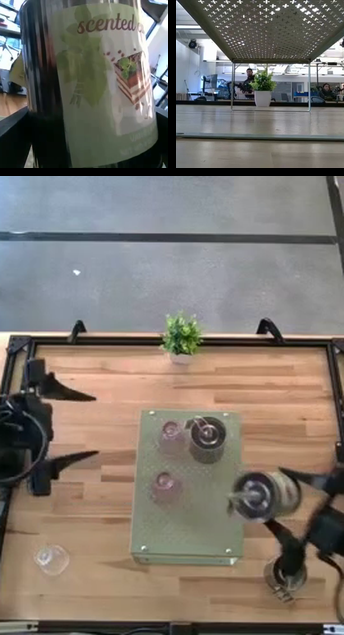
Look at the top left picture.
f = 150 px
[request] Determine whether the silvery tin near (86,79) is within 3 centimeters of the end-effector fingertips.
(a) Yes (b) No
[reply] b
